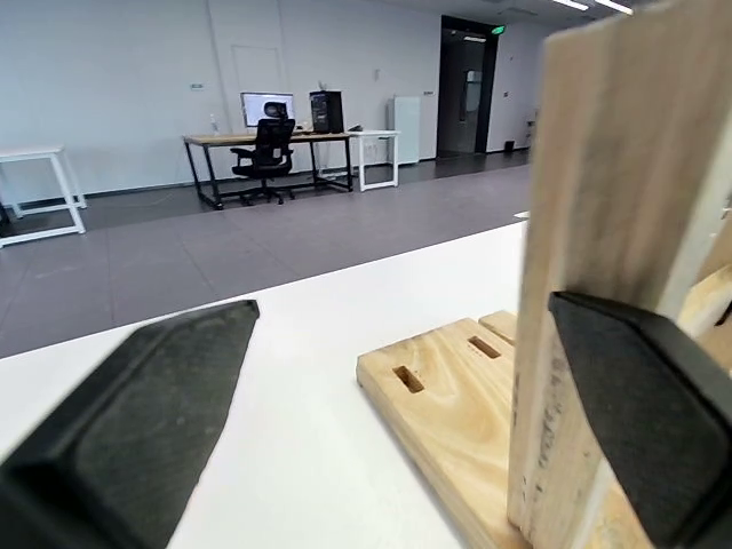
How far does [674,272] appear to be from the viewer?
0.260 feet

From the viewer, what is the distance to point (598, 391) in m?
0.074

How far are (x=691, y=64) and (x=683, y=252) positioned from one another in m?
0.040

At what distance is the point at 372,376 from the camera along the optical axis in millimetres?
263

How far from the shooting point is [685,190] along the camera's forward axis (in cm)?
7.6

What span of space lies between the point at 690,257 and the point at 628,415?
0.145 ft

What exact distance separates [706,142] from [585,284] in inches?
1.48

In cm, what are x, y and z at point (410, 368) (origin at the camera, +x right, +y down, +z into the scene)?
(2.5, 6.0, 26.8)

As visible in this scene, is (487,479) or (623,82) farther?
(487,479)

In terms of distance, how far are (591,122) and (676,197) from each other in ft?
0.088

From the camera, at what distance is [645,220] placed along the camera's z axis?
0.279 feet

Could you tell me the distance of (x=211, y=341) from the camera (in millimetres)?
74

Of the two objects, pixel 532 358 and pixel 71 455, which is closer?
pixel 71 455

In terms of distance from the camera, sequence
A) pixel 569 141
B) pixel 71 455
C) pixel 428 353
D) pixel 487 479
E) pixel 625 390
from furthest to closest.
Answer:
1. pixel 428 353
2. pixel 487 479
3. pixel 569 141
4. pixel 625 390
5. pixel 71 455

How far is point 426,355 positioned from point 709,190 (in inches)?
8.78

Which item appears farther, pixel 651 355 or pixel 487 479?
pixel 487 479

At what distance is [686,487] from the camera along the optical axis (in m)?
0.052

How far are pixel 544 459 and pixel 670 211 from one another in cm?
10.1

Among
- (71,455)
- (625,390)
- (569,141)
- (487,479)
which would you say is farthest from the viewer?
(487,479)

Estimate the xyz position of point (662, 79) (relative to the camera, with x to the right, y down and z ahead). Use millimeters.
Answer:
(61, -45, 73)

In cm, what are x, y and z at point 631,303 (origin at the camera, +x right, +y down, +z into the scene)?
(5.9, 0.3, 8.1)

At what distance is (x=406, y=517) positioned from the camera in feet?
0.657

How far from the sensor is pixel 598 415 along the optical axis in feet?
0.245
